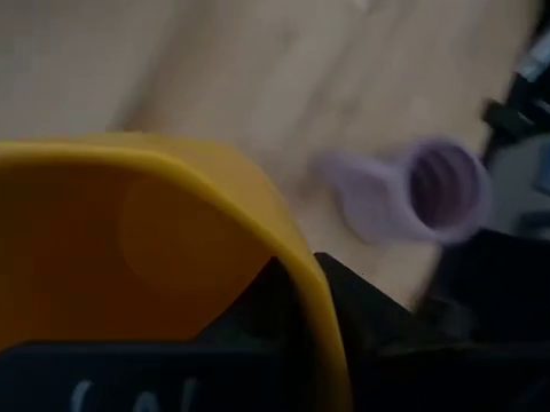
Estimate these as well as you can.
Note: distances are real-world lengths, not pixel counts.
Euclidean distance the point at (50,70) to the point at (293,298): 33.5 centimetres
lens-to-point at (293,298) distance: 7.9 centimetres
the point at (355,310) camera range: 7.1 centimetres
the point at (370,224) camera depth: 32.9 centimetres
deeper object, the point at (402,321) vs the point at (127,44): the point at (127,44)
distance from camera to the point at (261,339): 6.0 centimetres
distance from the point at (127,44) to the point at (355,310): 34.4 centimetres
